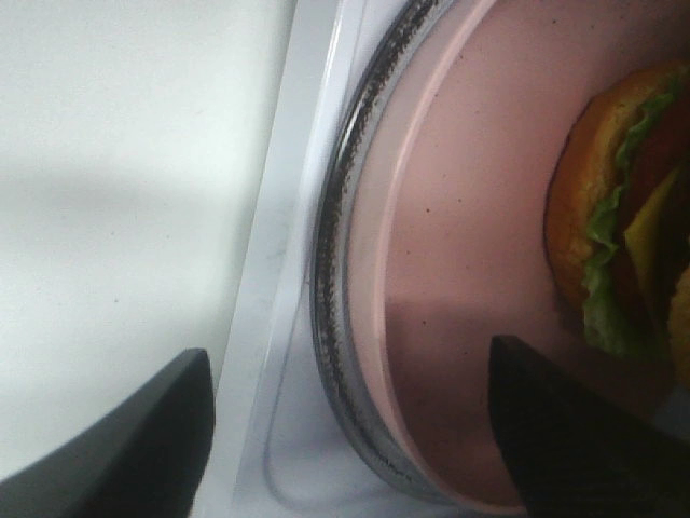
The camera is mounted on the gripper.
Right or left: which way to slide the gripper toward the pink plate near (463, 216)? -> The pink plate near (463, 216)? right.
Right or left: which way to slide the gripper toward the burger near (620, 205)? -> The burger near (620, 205)? right.
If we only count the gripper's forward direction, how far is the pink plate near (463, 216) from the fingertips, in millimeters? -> Approx. 65 millimeters.
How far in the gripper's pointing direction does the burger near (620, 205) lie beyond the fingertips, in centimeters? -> Approximately 5.5 centimeters.
